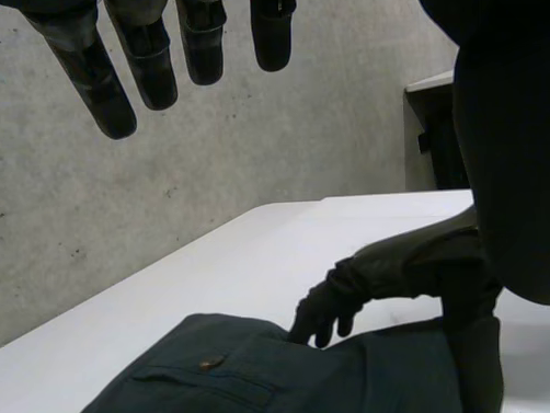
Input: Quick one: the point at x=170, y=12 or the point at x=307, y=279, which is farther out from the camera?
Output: the point at x=170, y=12
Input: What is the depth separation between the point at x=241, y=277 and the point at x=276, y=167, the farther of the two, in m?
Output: ~0.479 m
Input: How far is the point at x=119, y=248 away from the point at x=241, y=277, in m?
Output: ~0.262 m
